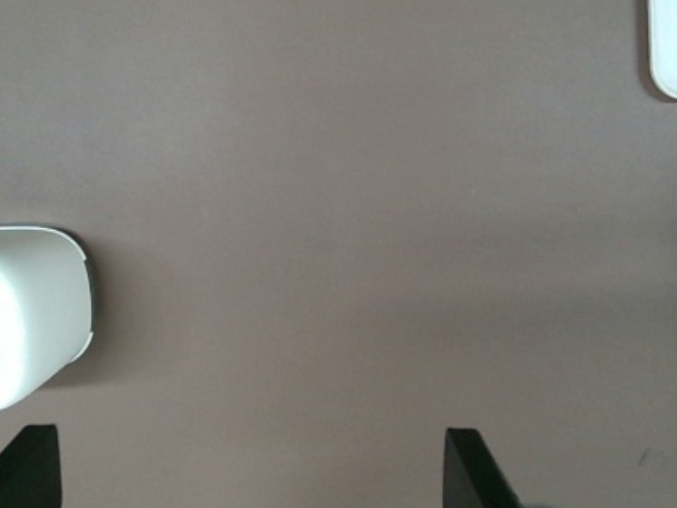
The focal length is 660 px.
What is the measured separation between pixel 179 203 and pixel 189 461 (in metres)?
0.257

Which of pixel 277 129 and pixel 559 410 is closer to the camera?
pixel 277 129

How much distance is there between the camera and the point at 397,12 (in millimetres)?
608

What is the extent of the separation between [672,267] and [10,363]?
0.599 metres

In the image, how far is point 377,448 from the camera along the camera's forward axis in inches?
26.02

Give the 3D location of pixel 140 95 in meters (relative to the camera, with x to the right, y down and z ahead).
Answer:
(-0.188, -0.151, 0.602)

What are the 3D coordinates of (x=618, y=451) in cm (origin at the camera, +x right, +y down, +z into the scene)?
(27.6, 19.5, 67.6)

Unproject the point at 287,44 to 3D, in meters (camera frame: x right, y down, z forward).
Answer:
(-0.048, -0.197, 0.605)

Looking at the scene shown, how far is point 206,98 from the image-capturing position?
0.606 metres

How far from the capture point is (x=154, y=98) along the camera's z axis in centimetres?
60.3

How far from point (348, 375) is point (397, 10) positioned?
0.352m

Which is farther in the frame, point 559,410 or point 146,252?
point 559,410

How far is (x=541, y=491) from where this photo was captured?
2.221 ft

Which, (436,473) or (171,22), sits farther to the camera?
(436,473)

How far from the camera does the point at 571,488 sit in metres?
0.678

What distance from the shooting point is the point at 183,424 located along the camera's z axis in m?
0.646

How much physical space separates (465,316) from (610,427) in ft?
0.605

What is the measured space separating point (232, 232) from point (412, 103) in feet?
0.691

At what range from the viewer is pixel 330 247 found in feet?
2.074

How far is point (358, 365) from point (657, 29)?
1.394 feet

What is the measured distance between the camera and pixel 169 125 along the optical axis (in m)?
0.608
